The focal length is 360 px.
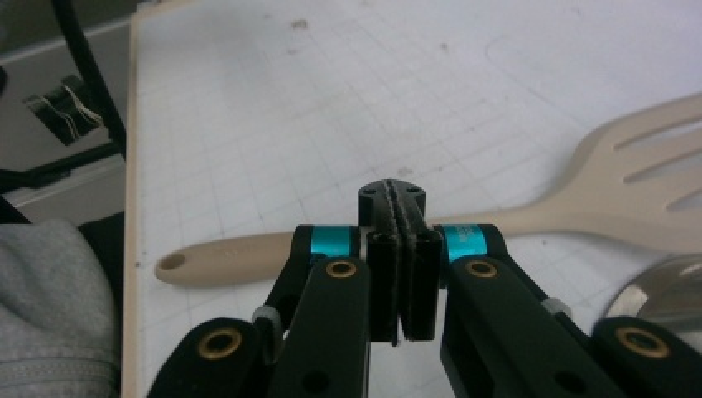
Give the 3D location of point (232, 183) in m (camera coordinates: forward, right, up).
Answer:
(0.232, -0.076, 0.010)

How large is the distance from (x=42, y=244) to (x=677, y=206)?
418mm

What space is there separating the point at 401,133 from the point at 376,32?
0.15 meters

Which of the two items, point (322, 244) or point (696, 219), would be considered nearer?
point (322, 244)

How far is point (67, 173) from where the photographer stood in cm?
136.9

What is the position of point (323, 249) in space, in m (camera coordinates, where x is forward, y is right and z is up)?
(0.075, -0.006, -0.011)

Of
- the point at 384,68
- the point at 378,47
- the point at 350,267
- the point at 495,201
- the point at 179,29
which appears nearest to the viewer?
the point at 350,267

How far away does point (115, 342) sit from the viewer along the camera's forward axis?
0.22 m

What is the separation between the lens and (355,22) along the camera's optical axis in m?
0.35

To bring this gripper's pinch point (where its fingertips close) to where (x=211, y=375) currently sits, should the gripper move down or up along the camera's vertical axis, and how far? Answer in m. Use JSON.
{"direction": "down", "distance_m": 0.018}

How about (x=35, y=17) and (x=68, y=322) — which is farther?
(x=35, y=17)

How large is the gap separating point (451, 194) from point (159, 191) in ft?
0.61

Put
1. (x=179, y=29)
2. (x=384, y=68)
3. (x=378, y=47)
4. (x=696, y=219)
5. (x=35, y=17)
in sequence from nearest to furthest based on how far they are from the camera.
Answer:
(x=696, y=219)
(x=384, y=68)
(x=378, y=47)
(x=179, y=29)
(x=35, y=17)

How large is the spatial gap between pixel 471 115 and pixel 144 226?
22.0 centimetres

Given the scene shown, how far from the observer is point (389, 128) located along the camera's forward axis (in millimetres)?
244

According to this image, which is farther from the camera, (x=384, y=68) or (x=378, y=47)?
(x=378, y=47)

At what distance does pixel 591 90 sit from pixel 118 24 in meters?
2.84

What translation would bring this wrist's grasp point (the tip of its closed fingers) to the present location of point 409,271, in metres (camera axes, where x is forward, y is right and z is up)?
(-0.040, 0.003, -0.008)

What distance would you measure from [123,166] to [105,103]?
109.2 cm

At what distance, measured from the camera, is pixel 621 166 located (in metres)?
0.17

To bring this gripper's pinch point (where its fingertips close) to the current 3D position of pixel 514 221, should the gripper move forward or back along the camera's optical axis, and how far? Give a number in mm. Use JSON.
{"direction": "forward", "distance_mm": 69}

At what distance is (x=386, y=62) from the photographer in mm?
297

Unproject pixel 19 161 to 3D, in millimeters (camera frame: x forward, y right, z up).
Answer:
(1475, -1370, 150)

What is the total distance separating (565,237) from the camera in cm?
17.3

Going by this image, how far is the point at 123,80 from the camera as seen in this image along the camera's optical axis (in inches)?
70.70

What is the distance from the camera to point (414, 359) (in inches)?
5.85

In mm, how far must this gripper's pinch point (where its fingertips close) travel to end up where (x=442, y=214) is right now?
89
